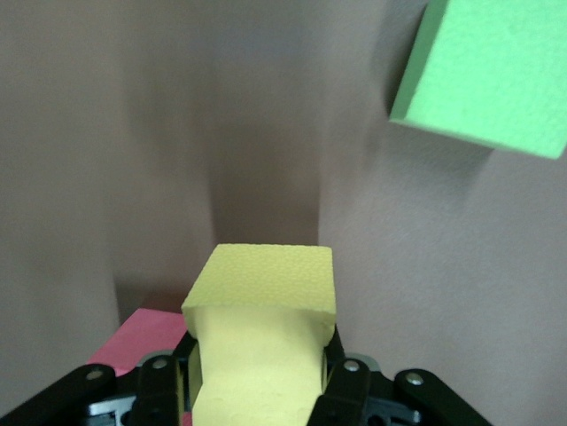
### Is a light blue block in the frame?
No

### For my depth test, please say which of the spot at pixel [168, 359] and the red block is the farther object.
The red block

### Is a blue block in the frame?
No

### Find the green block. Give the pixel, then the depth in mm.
[487, 72], 125 mm

